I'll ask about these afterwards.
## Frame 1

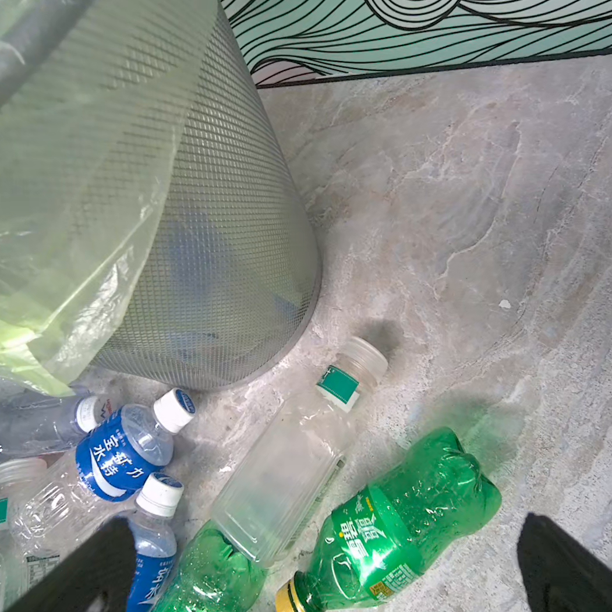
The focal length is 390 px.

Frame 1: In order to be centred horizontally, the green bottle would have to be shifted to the left.
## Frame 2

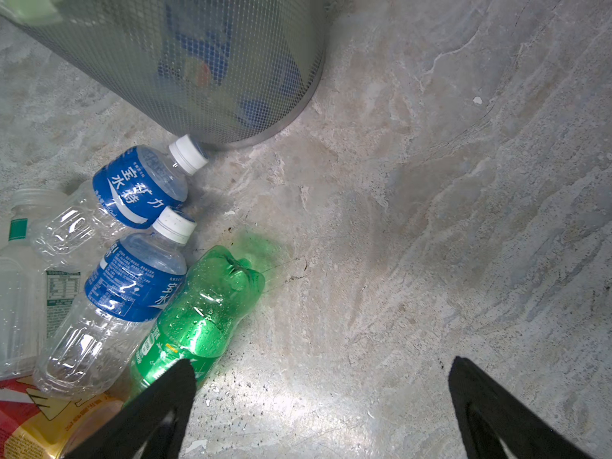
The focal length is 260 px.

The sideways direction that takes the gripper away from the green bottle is right.
